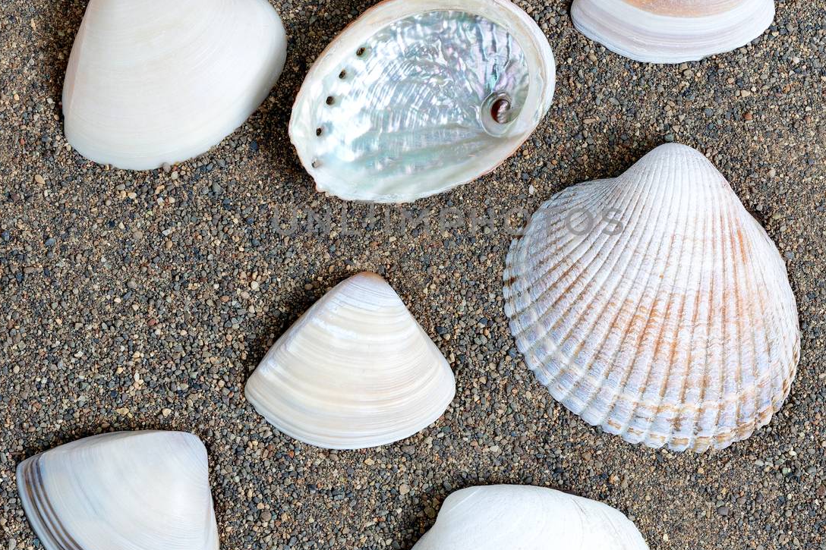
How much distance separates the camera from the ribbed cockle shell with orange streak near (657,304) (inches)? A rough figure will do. 11 in
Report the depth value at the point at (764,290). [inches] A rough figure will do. 11 in
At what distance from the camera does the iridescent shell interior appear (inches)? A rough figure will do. 11 in
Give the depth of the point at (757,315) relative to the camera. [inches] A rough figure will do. 11 in
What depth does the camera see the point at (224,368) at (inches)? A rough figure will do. 11 in
